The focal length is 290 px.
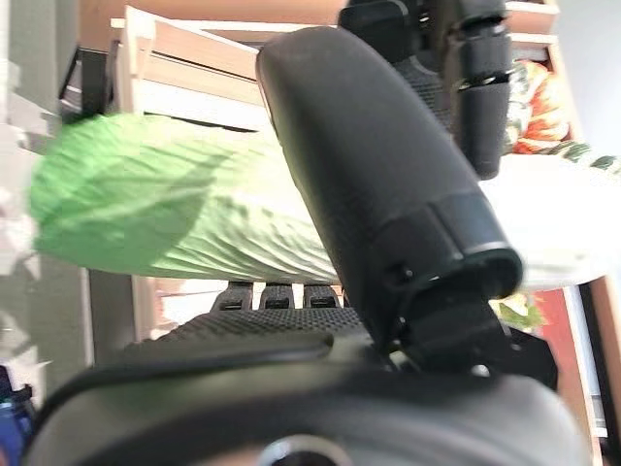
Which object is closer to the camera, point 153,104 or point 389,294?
point 389,294

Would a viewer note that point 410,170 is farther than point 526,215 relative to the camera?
No

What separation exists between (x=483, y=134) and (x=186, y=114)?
1.698ft

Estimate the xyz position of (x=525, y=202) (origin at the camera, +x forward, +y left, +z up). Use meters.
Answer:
(0.142, -0.105, 0.012)

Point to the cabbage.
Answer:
(166, 208)

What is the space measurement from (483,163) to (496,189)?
0.014 metres

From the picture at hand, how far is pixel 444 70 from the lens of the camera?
0.486 ft

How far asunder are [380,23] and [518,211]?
0.483 ft

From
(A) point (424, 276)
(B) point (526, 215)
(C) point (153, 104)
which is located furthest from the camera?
(C) point (153, 104)

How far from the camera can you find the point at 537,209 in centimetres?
14.1

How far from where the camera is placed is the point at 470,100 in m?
0.137

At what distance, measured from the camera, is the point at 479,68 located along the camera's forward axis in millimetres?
135

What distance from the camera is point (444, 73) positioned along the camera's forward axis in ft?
0.487

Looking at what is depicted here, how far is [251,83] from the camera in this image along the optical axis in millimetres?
561

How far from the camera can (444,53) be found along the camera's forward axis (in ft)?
0.487

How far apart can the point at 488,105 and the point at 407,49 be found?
0.090m

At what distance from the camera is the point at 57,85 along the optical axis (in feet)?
2.244

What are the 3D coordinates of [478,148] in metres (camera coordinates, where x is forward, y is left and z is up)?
(0.143, -0.083, 0.038)
